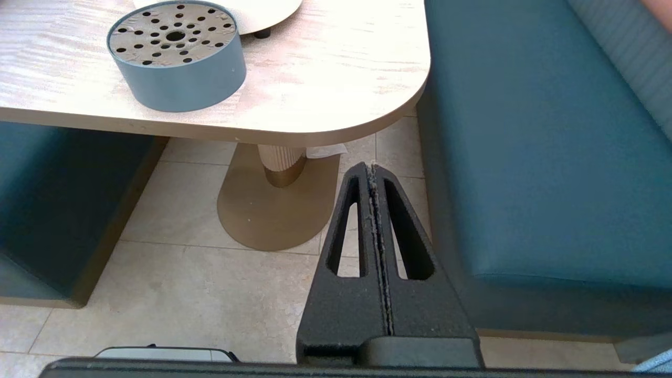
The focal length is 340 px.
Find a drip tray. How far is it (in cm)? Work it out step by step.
Location: (175, 55)
Endpoints: (119, 69), (240, 43)
Size in pixels = √((240 − 119)² + (69 − 43)²) = 124 px
True size ≈ 10.9 cm
Depth = focal length × true size ÷ size in pixels = 340 × 10.9 ÷ 124 = 29.9 cm
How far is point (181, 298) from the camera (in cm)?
93.3
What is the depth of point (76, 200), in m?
0.814
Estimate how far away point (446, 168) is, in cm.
74.5
